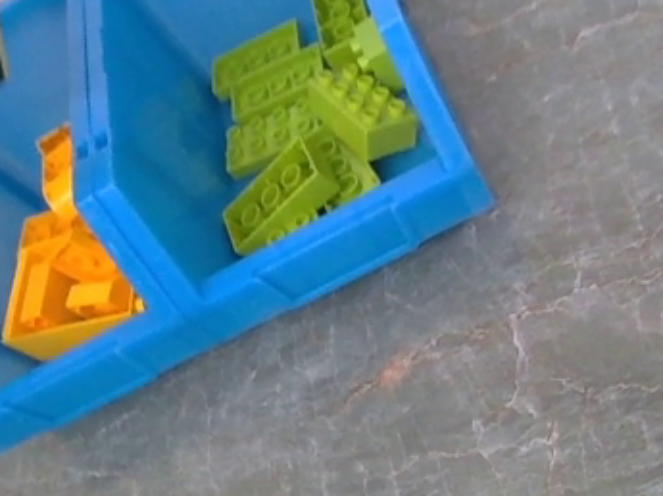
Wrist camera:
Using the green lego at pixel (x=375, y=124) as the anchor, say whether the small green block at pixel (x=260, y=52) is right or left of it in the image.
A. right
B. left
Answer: B
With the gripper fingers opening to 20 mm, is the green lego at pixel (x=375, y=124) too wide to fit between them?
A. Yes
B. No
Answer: A
